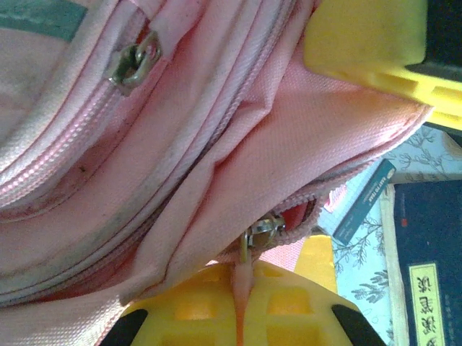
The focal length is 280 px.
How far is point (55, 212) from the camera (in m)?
0.08
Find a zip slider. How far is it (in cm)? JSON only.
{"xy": [132, 64], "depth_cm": 7.3}
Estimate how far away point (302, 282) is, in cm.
7.5
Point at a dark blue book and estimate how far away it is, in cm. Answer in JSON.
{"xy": [427, 208], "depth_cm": 26.6}
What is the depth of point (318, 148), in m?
0.07
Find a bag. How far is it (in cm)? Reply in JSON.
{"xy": [172, 122], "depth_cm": 7.8}
